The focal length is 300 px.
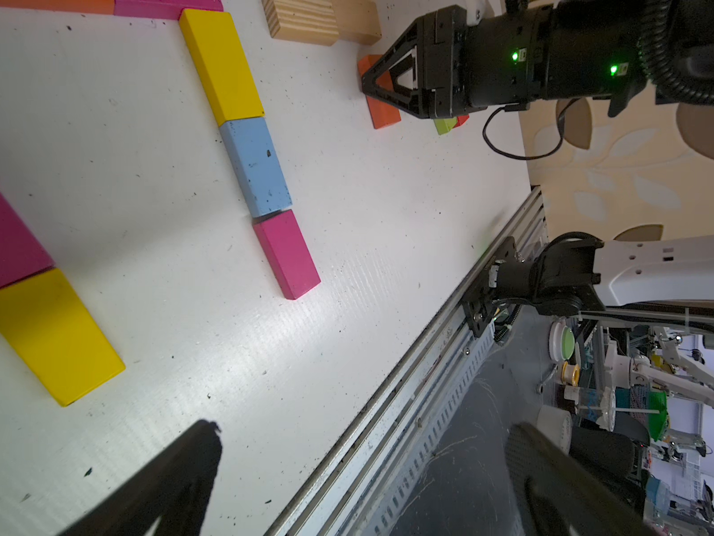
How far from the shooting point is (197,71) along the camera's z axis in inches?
7.76

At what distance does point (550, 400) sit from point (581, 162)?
0.493 metres

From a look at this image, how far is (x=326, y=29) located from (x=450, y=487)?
1.662ft

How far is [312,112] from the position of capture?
0.256 meters

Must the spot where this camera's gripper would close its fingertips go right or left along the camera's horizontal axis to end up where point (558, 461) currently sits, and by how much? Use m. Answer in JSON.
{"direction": "right", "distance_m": 0.048}

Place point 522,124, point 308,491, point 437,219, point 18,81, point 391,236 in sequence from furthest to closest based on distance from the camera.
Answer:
point 522,124
point 437,219
point 391,236
point 308,491
point 18,81

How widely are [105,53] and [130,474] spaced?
222mm

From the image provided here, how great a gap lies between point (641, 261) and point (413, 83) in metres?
0.310

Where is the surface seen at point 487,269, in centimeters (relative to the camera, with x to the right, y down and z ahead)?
(20.4, 0.2, 46.1)

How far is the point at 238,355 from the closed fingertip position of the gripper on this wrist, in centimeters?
14.9

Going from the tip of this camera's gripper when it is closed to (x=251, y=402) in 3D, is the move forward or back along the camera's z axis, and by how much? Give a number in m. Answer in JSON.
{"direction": "forward", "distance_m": 0.127}

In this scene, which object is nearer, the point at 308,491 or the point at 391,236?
the point at 308,491

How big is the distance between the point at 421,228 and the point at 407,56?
165 mm

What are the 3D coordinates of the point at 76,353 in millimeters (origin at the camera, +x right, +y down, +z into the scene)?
(-137, 39, 150)

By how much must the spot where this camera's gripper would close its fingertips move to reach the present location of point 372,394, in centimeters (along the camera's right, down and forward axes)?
(1.4, 7.1, 21.0)

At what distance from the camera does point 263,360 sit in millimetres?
228

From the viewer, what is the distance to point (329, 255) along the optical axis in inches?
10.59

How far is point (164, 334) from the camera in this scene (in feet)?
0.612

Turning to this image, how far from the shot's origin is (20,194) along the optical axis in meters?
0.147

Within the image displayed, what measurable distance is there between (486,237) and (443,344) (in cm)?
19.1

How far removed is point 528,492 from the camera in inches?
3.23

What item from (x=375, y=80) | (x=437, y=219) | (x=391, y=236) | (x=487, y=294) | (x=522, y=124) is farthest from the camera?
(x=522, y=124)

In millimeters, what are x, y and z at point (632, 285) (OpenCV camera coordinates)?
(309, 18, 326)

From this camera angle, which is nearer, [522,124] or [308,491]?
[308,491]

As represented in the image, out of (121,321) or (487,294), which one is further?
(487,294)

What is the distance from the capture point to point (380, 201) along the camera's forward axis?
312 mm

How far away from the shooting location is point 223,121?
0.655ft
